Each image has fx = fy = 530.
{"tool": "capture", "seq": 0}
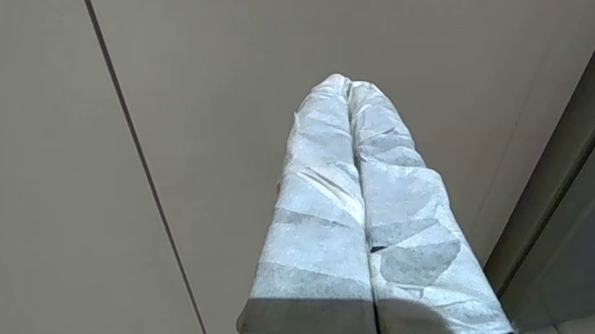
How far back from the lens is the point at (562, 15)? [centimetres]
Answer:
55.4 cm
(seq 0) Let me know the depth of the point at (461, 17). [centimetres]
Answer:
52.7 cm
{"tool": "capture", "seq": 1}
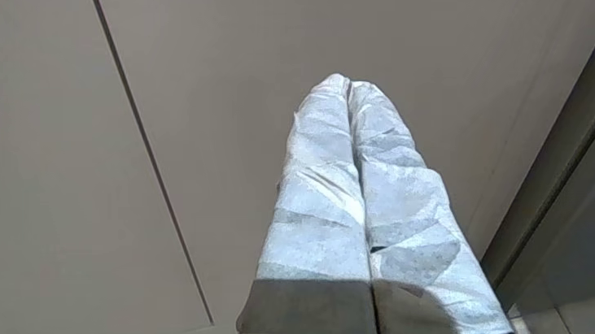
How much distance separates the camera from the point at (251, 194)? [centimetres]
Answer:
70.5 cm
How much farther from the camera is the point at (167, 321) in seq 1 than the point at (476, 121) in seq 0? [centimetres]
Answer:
28.5 cm
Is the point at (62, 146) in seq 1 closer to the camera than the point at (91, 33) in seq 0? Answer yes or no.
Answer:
No
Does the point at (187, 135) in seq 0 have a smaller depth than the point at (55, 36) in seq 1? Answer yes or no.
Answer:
No
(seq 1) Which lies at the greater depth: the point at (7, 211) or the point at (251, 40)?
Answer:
The point at (7, 211)
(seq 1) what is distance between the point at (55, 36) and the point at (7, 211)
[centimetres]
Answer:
27.3 cm
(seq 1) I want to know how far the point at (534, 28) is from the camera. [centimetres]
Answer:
57.0 cm
